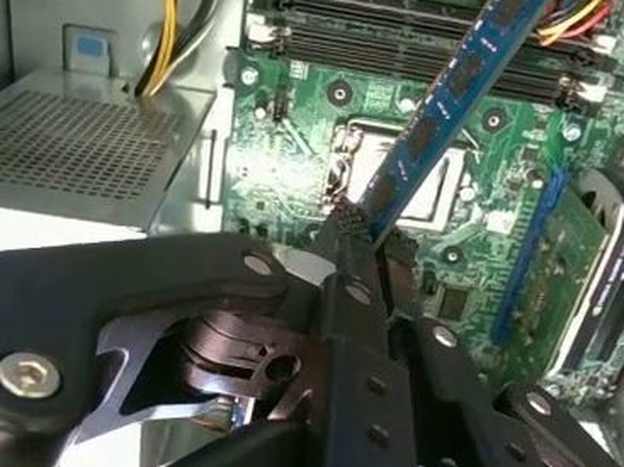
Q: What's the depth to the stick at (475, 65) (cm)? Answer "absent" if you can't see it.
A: 15.3 centimeters
